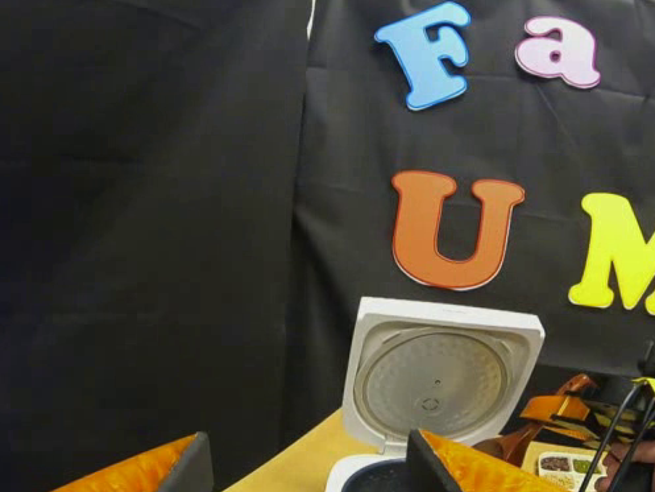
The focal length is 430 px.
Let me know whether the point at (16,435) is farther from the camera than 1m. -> No
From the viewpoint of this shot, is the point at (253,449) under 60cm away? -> No
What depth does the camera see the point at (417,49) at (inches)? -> About 42.6in
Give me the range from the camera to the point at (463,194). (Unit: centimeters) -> About 103.3cm
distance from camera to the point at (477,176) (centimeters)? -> About 102.0cm
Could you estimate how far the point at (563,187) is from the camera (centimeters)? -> About 92.3cm
